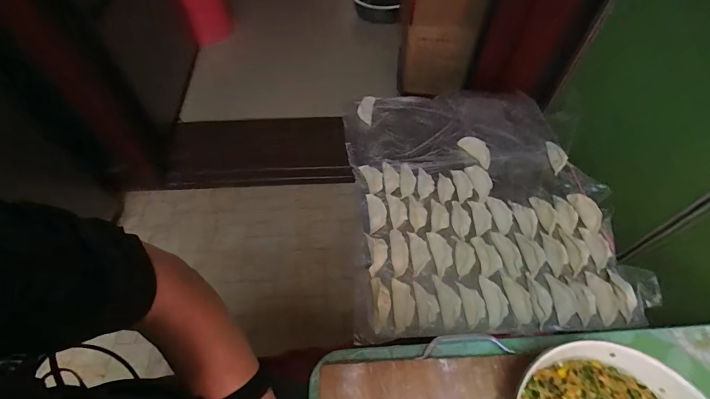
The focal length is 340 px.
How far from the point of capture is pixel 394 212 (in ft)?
1.853

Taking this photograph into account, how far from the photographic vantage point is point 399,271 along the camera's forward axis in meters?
0.515

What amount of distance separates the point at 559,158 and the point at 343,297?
0.637m

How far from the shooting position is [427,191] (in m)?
0.600

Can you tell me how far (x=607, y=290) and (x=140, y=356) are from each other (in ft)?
2.187

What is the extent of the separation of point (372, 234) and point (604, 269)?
1.176 feet

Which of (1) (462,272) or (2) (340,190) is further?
(2) (340,190)

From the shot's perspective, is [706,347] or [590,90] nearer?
[706,347]

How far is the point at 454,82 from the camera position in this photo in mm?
1272

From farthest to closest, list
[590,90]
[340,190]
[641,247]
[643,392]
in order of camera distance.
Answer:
[340,190] > [590,90] > [641,247] > [643,392]

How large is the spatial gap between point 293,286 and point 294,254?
0.110m

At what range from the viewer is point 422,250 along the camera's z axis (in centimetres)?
53.2

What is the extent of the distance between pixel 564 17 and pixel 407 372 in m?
0.958

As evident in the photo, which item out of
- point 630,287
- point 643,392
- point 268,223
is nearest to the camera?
point 643,392

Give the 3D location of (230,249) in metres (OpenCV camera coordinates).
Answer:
(-0.372, 0.150, 1.014)

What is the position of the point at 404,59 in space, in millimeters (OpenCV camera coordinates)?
(183, -516, 1252)

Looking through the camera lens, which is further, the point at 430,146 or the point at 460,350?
the point at 430,146

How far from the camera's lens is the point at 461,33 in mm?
1094

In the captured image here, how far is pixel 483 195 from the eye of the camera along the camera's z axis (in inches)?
23.12

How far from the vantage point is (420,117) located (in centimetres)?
72.5

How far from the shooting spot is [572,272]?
51.7 centimetres

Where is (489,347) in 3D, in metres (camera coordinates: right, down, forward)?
(0.167, 0.183, 0.422)

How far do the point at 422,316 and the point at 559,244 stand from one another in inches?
10.00
